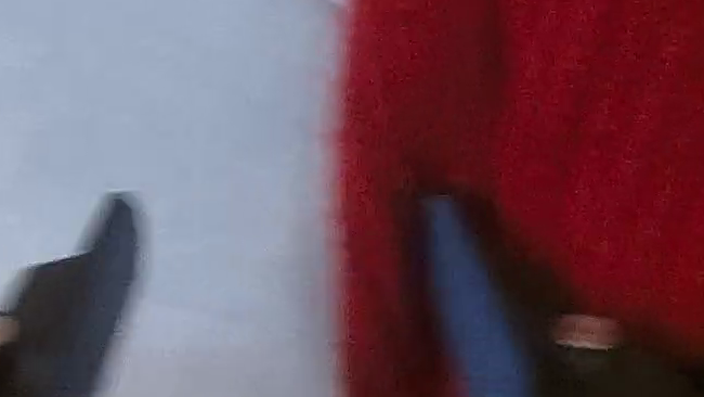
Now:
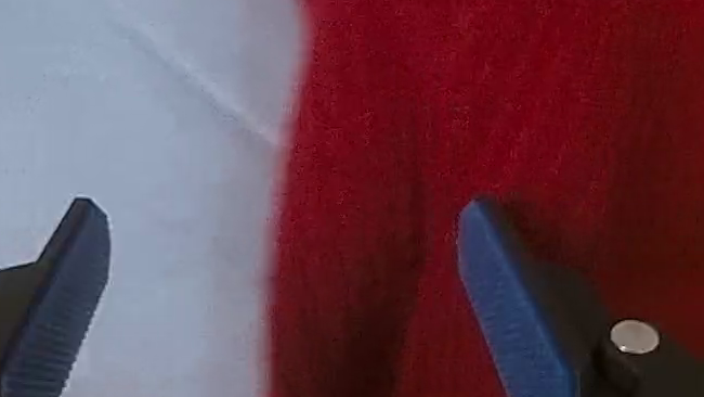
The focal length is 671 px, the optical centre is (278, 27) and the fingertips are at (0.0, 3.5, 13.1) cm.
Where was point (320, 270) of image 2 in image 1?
[391, 146]
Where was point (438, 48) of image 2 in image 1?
out of view
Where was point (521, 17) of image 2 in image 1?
out of view
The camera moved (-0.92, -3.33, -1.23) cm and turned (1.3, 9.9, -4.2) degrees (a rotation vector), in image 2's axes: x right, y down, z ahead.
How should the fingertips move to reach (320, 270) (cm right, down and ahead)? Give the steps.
Same point in image 1: (391, 146)
Lens distortion: too large to triangulate
Depth ~ 15.0 cm
Right of the camera ~ 1.0 cm
Down from the camera ~ 5.7 cm
From the fingertips = (right, down, depth) - fingertips = (1.0, 5.7, 15.0) - (0.0, 3.5, 13.1) = (1.0, 2.2, 1.9) cm
Between the fingers? no
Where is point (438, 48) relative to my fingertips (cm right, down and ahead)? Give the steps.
Same point in image 1: out of view, so can't triangulate
Depth ~ 15.6 cm
Right of the camera = (x - centre x) * depth / focal length = (438 - 278) * 15.6 / 671 = 3.7 cm
Down from the camera = (y - centre y) * depth / focal length = (48 - 27) * 15.6 / 671 = 0.5 cm
From the fingertips = (right, down, depth) - fingertips = (3.7, 0.5, 15.6) - (0.0, 3.5, 13.1) = (3.7, -3.0, 2.5) cm
Between the fingers? no
